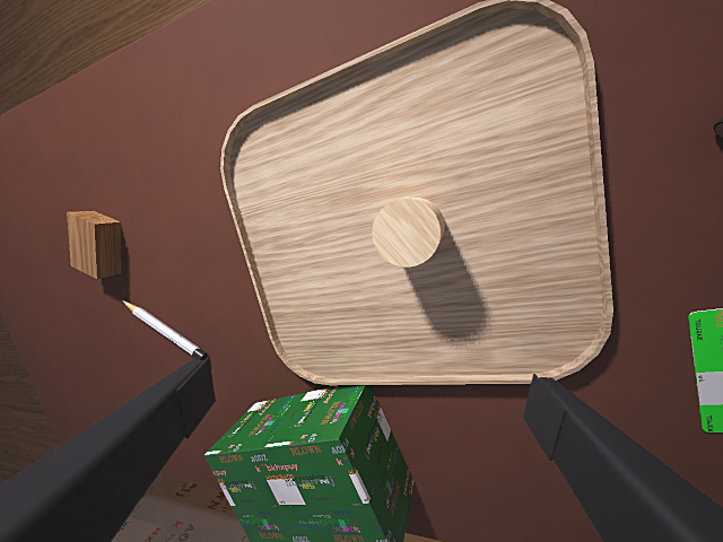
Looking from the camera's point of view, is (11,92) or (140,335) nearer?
(140,335)

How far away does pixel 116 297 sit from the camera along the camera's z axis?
14.10 inches

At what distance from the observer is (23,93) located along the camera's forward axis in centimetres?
128.6

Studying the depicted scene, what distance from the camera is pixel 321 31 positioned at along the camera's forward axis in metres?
0.208

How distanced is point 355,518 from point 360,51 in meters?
0.340

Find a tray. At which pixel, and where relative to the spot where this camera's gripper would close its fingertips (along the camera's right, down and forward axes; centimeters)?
[460, 147], offset (6.5, -12.2, 9.9)

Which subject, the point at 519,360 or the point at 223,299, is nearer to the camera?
the point at 519,360

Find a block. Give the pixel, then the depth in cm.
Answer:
[94, 243], 30.8 cm

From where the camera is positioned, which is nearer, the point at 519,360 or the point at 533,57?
the point at 533,57

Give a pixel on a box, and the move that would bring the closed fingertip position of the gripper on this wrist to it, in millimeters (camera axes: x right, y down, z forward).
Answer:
(315, 469), offset (-36, 110, 121)

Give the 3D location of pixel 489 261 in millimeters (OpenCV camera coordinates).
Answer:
(92, -7, 207)

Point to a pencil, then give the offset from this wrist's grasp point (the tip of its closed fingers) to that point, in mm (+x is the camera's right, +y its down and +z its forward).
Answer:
[167,332], offset (-224, 32, 235)

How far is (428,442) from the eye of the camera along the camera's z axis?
0.264 metres

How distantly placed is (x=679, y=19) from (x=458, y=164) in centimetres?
12.5

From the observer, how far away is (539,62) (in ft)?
0.561

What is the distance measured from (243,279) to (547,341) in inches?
10.48

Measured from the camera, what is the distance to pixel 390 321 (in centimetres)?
24.3

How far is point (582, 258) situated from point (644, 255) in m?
0.033

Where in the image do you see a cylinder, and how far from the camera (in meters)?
[408, 230], 0.178 meters

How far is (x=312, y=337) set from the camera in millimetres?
273

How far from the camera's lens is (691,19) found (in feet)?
0.491

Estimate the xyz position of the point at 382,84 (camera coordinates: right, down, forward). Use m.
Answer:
(0.015, -0.130, 0.201)
